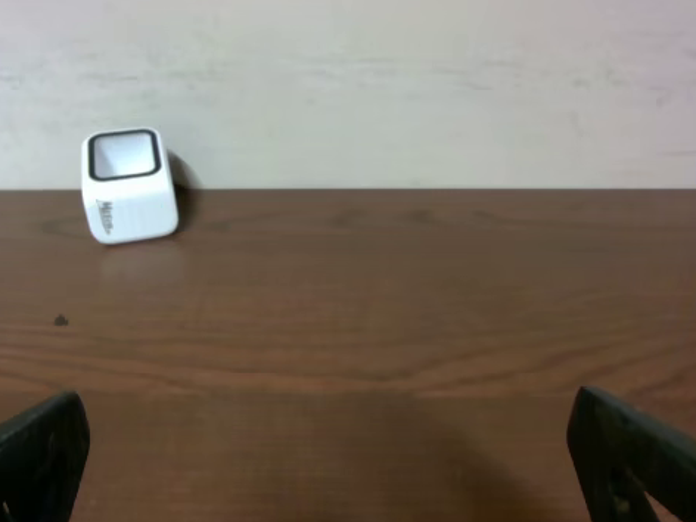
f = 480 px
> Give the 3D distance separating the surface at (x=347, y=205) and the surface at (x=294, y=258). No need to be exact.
13 cm
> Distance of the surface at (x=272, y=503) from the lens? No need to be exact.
25 cm
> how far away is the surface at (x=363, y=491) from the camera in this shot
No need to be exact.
26 cm
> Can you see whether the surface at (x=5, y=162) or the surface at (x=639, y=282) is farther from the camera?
The surface at (x=5, y=162)
